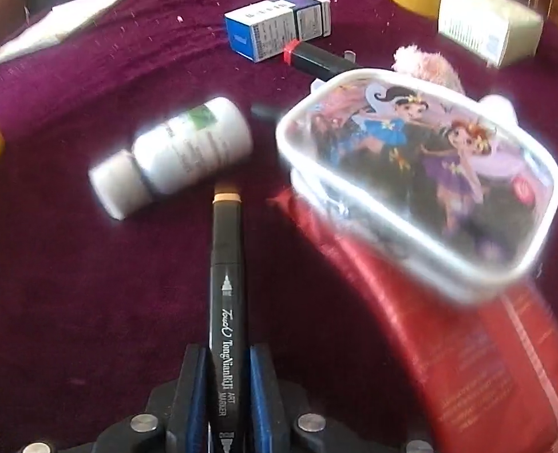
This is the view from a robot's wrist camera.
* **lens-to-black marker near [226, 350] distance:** 10.6 centimetres
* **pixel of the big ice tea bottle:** not found
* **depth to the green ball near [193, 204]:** not in this picture
